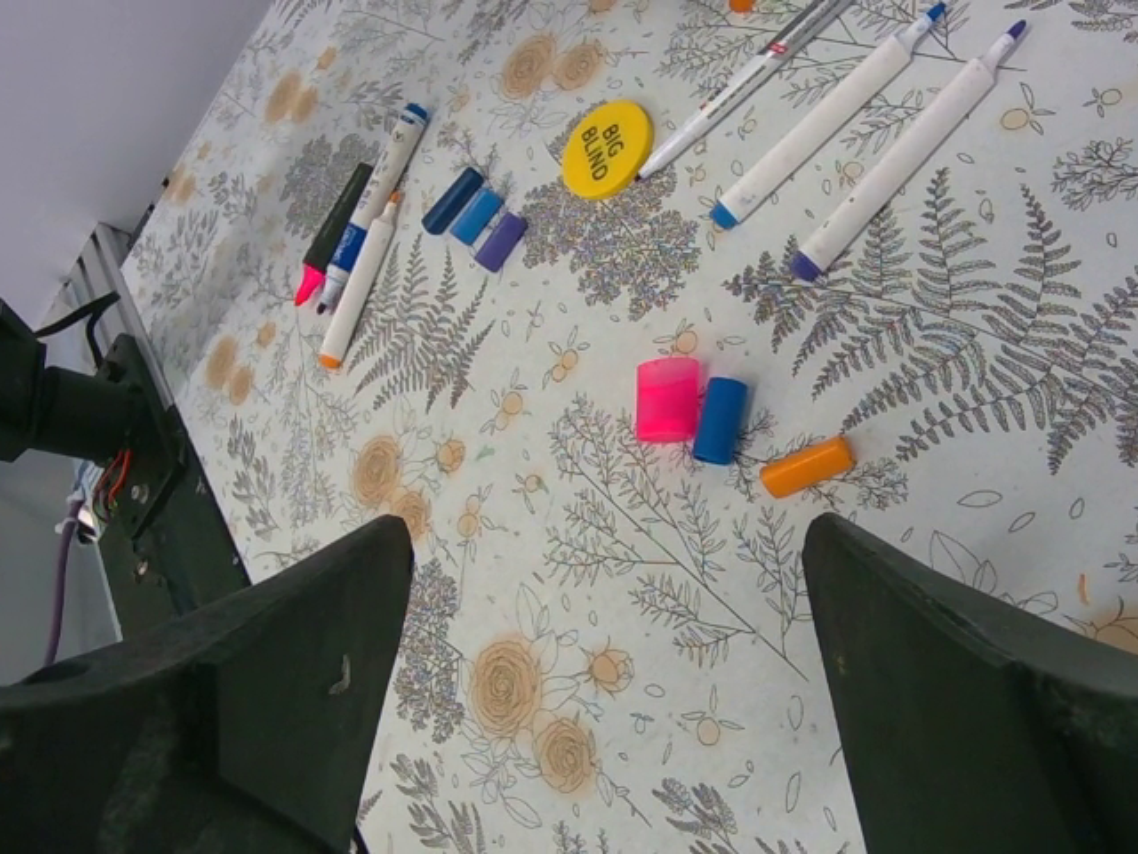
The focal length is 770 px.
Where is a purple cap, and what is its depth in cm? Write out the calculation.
Position in the image: (511, 226)
Opposite edges: (484, 267), (518, 215)
Apparent size = √((518 − 484)² + (267 − 215)²) = 62 px
Real size ≈ 3.1 cm
Depth = focal length × real size / apparent size = 770 × 3.1 / 62 = 38.5 cm
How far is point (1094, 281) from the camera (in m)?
0.234
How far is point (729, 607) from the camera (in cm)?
27.7
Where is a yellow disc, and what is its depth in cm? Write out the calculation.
Position in the image: (610, 141)
Opposite edges: (579, 194), (636, 103)
Apparent size = √((636 − 579)² + (194 − 103)²) = 107 px
Real size ≈ 5.0 cm
Depth = focal length × real size / apparent size = 770 × 5.0 / 107 = 36.0 cm
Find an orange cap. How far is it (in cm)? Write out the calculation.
Position in the image: (820, 461)
Opposite edges: (763, 485), (850, 449)
Apparent size = √((850 − 763)² + (485 − 449)²) = 94 px
Real size ≈ 3.2 cm
Depth = focal length × real size / apparent size = 770 × 3.2 / 94 = 26.2 cm
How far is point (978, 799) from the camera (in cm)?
7.9
